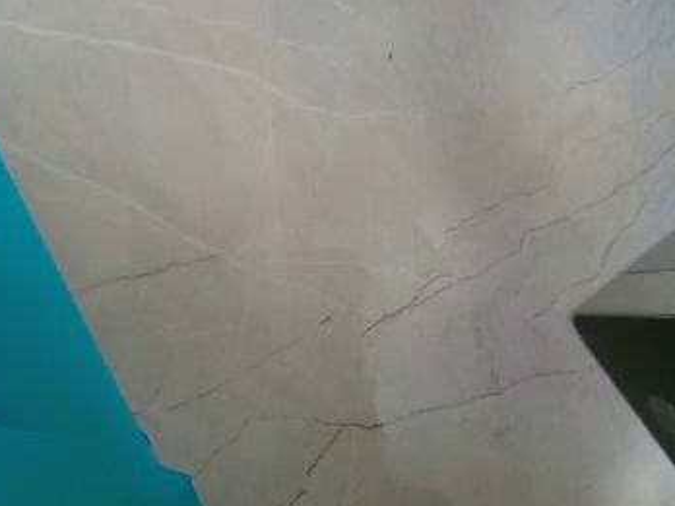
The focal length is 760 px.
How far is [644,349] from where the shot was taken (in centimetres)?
10.5

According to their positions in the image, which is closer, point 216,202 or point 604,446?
point 216,202

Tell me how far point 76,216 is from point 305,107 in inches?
1.64

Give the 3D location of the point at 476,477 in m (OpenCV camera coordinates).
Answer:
(0.026, 0.043, 0.145)

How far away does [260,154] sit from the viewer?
0.362ft

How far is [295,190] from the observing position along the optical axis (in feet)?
0.38

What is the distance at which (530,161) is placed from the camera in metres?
0.16

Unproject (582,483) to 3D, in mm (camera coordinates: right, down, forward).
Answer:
(56, 53, 174)

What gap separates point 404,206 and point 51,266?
0.216 ft

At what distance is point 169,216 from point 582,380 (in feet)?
0.37

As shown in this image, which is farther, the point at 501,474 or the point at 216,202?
the point at 501,474

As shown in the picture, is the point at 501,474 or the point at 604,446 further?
the point at 604,446

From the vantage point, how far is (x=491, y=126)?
0.498 feet

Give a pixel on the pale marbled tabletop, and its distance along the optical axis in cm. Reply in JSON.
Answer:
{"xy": [443, 132], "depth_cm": 14.1}

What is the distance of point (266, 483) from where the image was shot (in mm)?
108

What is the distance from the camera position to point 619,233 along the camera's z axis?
189 millimetres

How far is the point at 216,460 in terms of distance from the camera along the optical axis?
0.335 feet

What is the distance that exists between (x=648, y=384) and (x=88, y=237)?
3.17 inches
